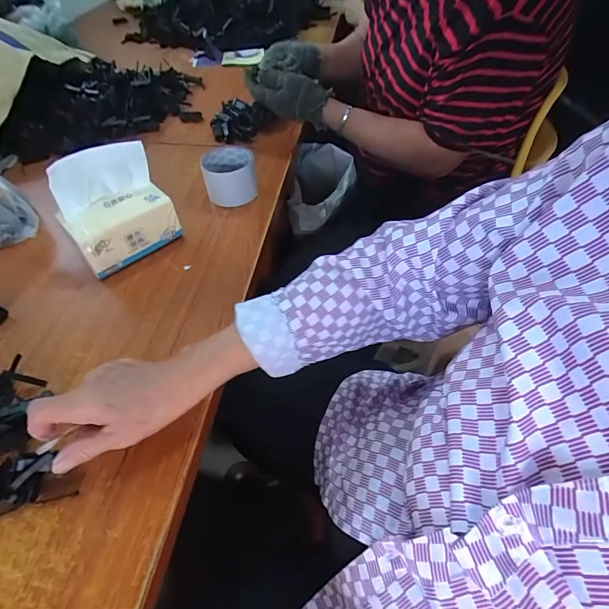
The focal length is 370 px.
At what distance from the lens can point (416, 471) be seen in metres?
0.281

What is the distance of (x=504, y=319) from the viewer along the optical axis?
233 mm

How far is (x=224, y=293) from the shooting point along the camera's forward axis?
0.485 metres

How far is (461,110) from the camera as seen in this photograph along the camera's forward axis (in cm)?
55.3

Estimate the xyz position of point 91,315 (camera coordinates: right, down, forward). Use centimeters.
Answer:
(-26.8, 1.4, 46.3)

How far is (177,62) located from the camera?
109.6 centimetres

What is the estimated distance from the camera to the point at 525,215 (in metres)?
0.244

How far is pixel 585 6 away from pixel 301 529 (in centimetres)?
95.1

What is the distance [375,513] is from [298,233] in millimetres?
596

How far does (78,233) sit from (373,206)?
0.514 metres

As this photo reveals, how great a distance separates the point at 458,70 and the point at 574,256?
44.0 cm

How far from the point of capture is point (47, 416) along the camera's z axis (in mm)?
299

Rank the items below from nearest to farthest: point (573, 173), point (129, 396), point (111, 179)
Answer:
point (573, 173)
point (129, 396)
point (111, 179)

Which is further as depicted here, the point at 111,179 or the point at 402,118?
the point at 402,118

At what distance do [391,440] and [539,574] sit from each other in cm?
14.3

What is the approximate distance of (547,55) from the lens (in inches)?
21.01

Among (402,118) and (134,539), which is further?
(402,118)

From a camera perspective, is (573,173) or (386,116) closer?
(573,173)

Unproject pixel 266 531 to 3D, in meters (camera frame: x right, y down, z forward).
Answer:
(-0.049, 0.291, 0.471)

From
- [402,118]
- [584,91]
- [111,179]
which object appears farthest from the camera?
[584,91]

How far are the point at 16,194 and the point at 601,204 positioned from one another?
687mm

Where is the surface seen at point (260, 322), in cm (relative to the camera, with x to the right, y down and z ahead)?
(-4.0, 1.6, 33.4)

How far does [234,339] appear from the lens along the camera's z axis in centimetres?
34.0
